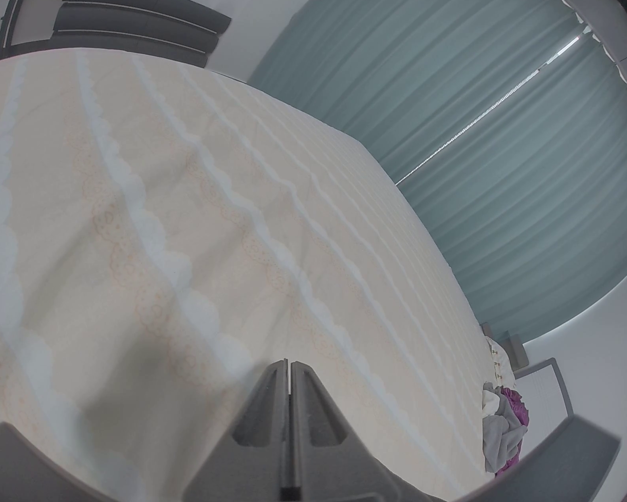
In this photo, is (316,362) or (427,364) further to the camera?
(427,364)

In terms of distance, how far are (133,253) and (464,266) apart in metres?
1.79

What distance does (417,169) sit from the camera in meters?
1.35

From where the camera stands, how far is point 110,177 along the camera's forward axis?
3.41 inches

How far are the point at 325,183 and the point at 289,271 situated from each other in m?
0.21

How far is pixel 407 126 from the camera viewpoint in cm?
130.0

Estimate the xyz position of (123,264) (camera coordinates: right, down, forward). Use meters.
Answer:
(-0.091, 0.006, 0.075)

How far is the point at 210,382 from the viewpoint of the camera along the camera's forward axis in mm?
79

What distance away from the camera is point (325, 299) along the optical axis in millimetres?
173

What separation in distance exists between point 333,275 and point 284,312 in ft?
0.26

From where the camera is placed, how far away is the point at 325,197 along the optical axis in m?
0.29

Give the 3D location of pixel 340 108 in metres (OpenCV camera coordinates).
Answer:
(0.236, -1.148, 1.477)

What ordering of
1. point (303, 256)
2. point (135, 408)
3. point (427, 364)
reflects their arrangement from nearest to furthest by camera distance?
point (135, 408) < point (303, 256) < point (427, 364)

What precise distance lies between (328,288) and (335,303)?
0.048 ft

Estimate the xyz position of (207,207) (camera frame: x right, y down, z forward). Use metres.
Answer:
(-0.074, -0.031, 0.132)

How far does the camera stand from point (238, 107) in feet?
0.90

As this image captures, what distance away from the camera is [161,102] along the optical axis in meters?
0.16

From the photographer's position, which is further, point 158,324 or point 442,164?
point 442,164

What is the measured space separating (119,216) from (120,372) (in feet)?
0.26

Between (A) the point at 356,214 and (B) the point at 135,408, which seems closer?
(B) the point at 135,408

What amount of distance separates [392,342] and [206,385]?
0.20m

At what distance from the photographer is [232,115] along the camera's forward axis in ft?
0.81

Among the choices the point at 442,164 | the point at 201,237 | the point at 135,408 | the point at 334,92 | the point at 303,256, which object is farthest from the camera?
the point at 334,92
